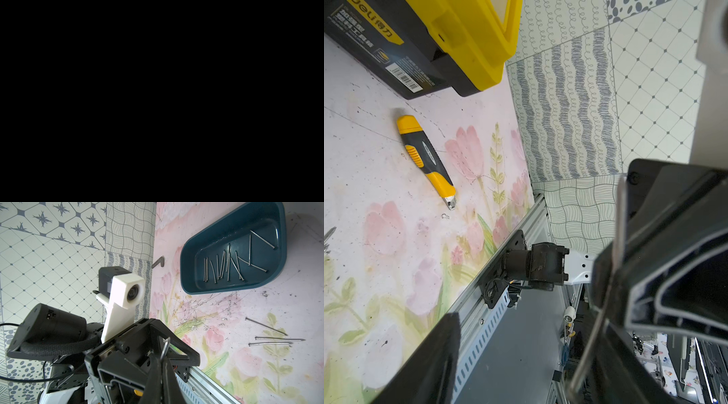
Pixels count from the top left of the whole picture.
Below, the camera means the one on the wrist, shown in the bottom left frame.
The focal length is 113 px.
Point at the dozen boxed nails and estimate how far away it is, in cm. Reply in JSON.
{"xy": [228, 266], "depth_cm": 31.6}
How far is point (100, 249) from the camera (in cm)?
56.3
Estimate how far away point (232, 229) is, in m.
0.296
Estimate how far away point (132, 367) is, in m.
0.109
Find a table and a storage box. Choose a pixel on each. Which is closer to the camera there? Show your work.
Table: pixel (245, 303), depth ≈ 28.6 cm
Storage box: pixel (185, 272), depth ≈ 39.0 cm
Depths: 28.6 < 39.0
Closer to the camera: table
